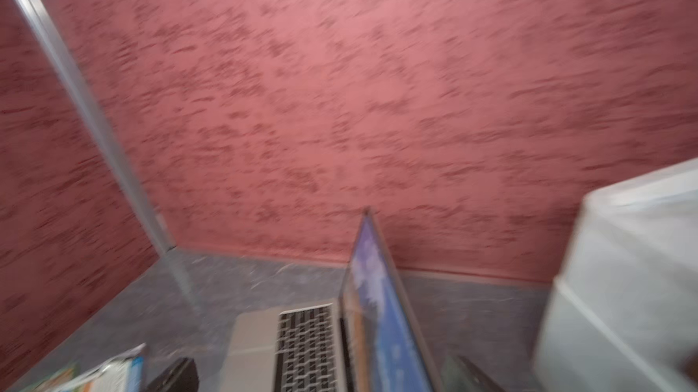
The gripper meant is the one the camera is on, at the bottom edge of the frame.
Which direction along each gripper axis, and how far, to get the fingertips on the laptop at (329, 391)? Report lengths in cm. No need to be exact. 2 to the right, 30 down and 18 forward
